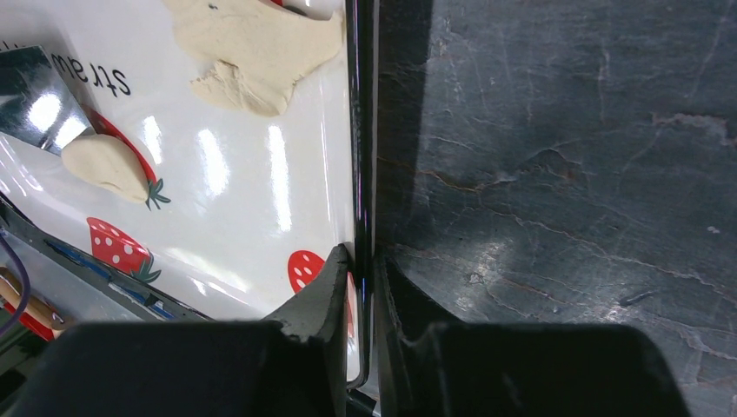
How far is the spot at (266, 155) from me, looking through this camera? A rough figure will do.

About 14 cm from the camera.

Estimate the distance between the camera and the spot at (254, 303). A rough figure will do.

Roughly 23 cm from the viewpoint.

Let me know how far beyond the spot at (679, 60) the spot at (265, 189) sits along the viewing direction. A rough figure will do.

Approximately 8 cm.

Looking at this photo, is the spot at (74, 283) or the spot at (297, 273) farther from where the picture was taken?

The spot at (74, 283) is the farther one.

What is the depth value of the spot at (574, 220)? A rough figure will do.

Looks like 10 cm.

